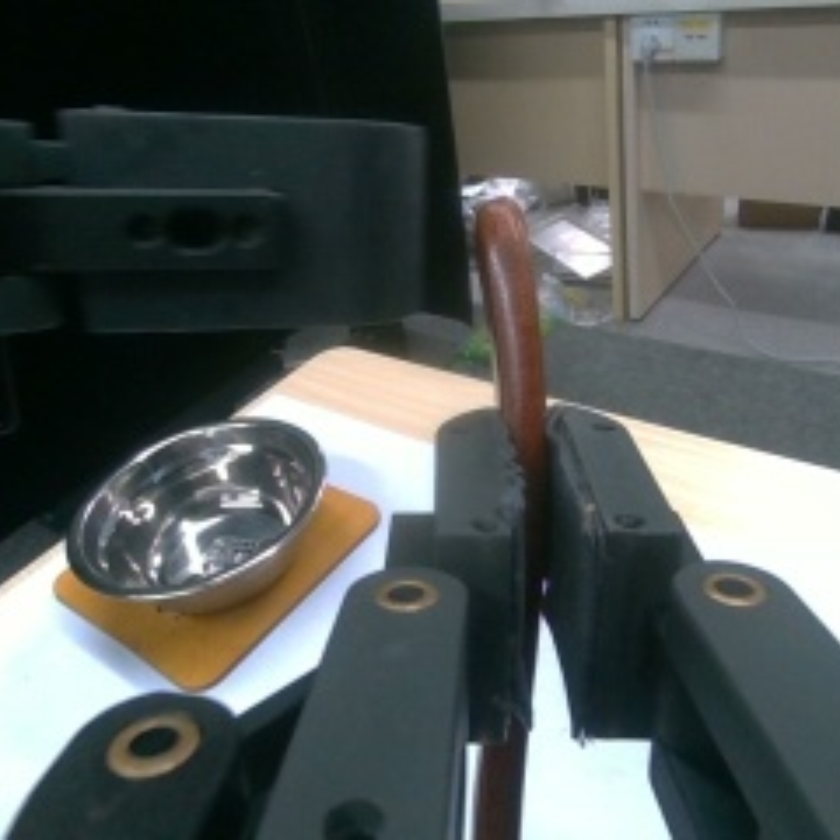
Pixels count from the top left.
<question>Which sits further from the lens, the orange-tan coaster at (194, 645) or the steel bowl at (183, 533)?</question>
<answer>The steel bowl</answer>
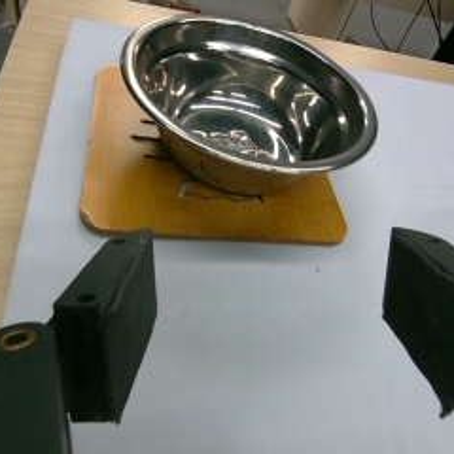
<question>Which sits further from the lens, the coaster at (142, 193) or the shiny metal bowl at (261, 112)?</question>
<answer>The shiny metal bowl</answer>
